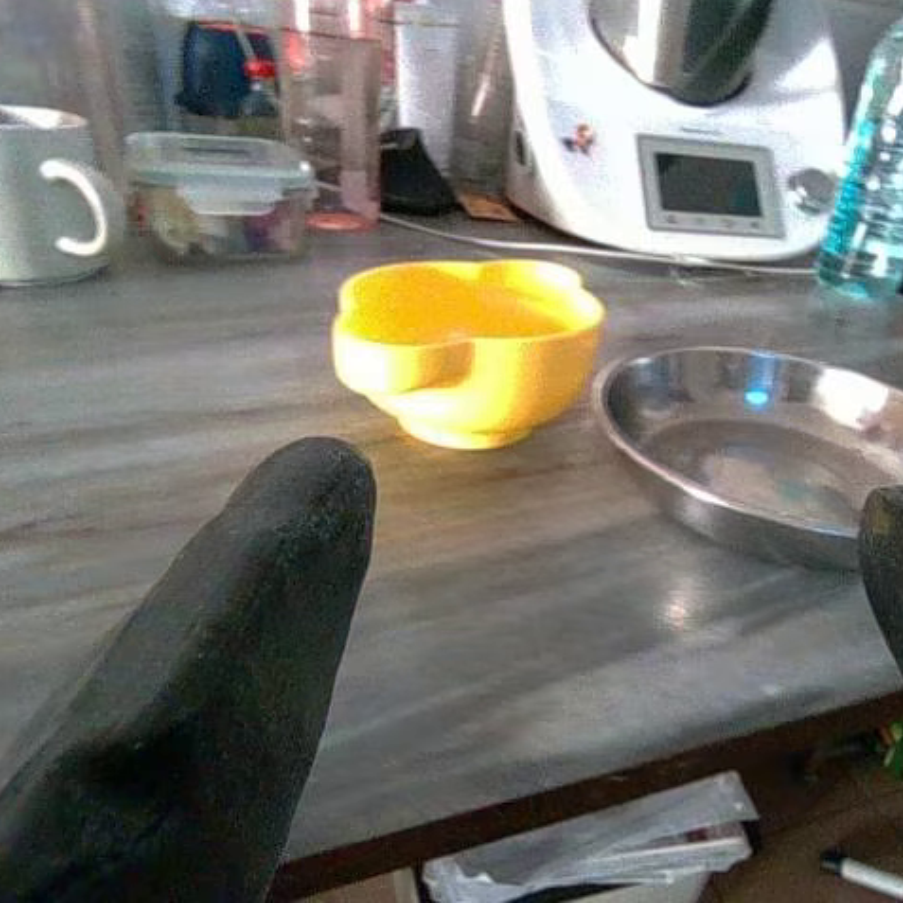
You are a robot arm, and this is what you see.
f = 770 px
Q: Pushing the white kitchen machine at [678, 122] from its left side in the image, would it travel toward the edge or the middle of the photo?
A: the edge
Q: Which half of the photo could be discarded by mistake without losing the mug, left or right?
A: right
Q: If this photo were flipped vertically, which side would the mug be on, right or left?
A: left
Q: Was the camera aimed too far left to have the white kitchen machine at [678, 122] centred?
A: yes
